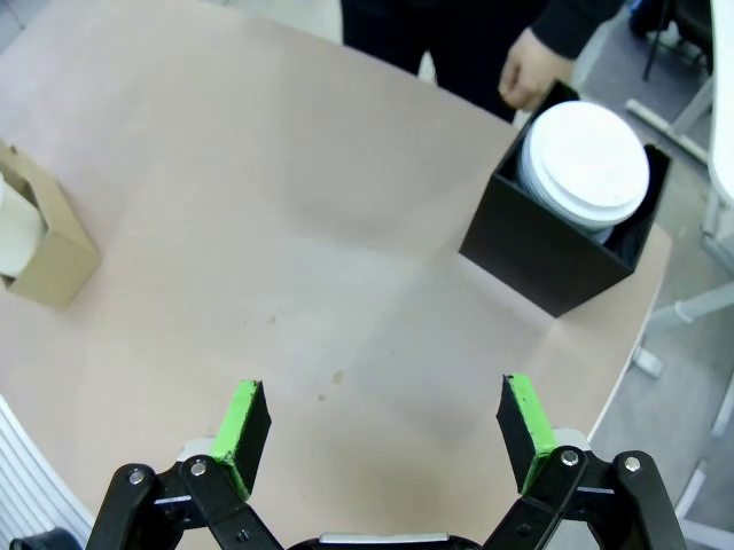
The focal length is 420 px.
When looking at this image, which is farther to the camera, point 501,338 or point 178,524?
point 501,338

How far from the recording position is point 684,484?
106.8 cm

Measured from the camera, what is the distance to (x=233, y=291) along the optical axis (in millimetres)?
379

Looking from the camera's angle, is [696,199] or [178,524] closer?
[178,524]

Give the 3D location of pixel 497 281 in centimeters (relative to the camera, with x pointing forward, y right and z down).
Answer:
(36.9, 11.8, -0.3)

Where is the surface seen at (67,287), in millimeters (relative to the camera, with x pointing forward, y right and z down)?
(369, -324, 3)

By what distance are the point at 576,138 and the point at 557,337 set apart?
0.619ft

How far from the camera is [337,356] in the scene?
1.175 feet

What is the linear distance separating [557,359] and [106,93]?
2.145 ft

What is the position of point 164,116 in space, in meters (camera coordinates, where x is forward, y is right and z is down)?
(0.444, -0.250, -0.207)

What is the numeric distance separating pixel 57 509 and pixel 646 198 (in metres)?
0.822

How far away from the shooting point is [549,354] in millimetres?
349

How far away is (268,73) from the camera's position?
1.477 feet

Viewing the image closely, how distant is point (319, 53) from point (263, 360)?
1.193 ft

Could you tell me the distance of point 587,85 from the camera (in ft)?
4.916

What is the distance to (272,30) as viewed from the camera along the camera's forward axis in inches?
18.67

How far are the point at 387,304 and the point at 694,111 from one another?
5.621 ft

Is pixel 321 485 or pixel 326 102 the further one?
pixel 326 102

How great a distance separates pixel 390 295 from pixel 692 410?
145.9cm

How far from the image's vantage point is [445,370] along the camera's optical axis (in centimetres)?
35.1

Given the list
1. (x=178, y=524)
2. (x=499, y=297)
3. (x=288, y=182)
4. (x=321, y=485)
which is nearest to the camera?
(x=178, y=524)

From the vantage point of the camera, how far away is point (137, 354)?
36.7 cm

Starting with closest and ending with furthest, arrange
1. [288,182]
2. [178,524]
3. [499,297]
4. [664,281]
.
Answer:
1. [178,524]
2. [499,297]
3. [288,182]
4. [664,281]
